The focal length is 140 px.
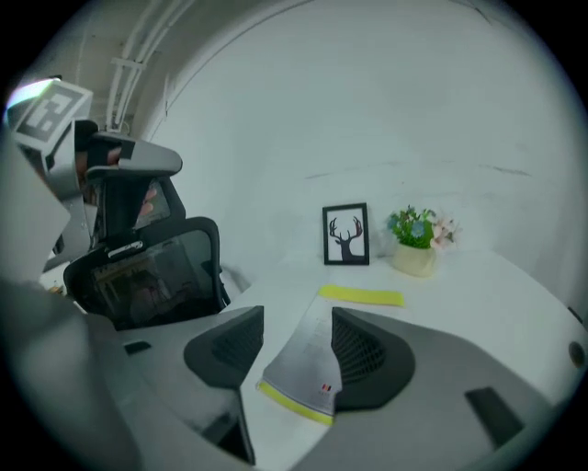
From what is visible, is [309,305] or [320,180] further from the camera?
[320,180]

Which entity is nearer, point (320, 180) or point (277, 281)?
point (277, 281)

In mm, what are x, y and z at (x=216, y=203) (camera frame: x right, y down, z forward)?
(-477, -205, 752)

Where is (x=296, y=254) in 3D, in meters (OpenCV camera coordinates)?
(0.001, 0.072, 0.609)

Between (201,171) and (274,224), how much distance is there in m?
0.644

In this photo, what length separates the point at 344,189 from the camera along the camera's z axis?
45.6 centimetres

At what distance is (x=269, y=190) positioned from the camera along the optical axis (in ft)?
1.907

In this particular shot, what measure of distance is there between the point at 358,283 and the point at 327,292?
90mm

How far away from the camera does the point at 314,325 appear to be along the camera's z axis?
230mm

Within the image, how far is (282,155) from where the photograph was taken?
1.682ft

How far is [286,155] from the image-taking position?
1.657 feet

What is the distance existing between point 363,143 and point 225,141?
2.200 feet

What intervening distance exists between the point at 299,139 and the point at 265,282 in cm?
53.3

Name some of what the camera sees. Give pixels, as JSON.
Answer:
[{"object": "book", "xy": [308, 368]}]

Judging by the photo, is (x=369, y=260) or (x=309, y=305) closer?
(x=309, y=305)

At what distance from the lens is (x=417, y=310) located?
190 mm

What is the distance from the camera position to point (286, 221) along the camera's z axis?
588mm

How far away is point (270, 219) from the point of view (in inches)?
24.41
